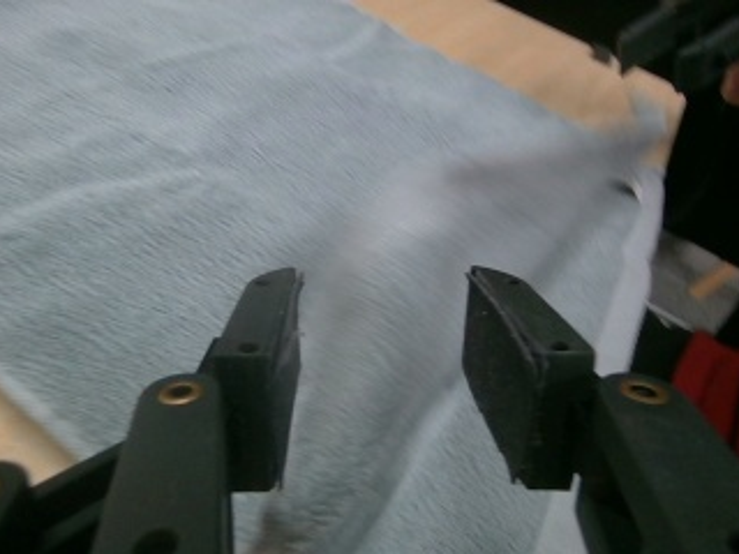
farther-by the spot at (583, 222) vs the spot at (195, 437):
24.3 centimeters
the spot at (546, 208) / the spot at (109, 370) distance:
24.6 centimeters
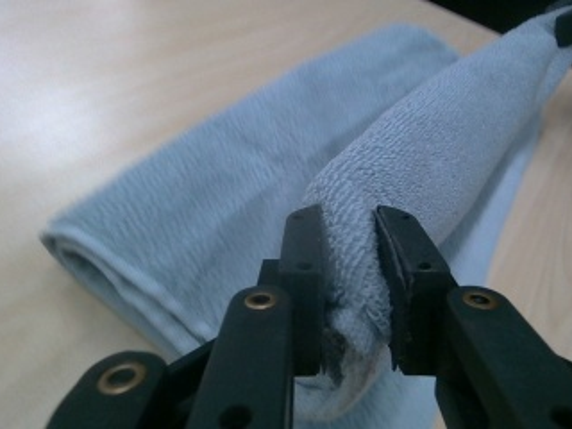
farther-by the spot at (528, 34) vs the spot at (63, 311):
9.3 centimeters
the spot at (528, 34) / the spot at (115, 235) distance:
29.8 centimeters
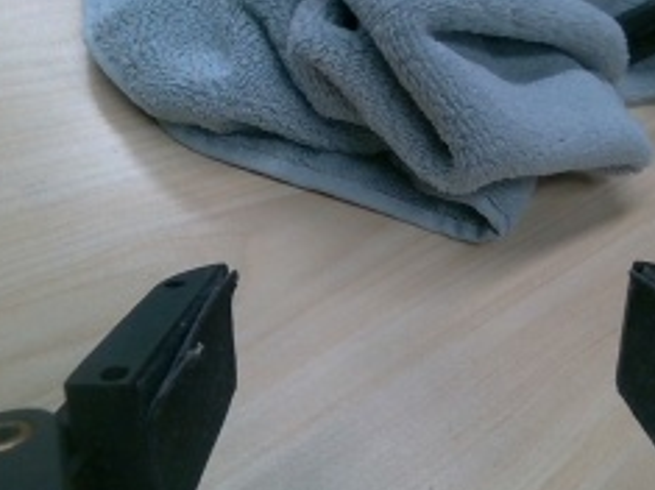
farther-by the spot at (174, 12) vs the spot at (280, 382):
5.6 centimeters
the spot at (419, 229) / the spot at (73, 82) distance:
14.2 centimeters
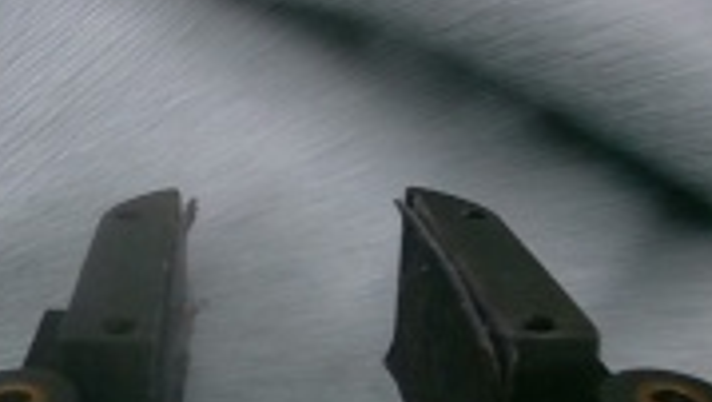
farther-by the spot at (25, 292) vs the spot at (511, 280):
2.8 centimeters
the spot at (511, 280) / the spot at (212, 53) distance:
9.4 centimeters
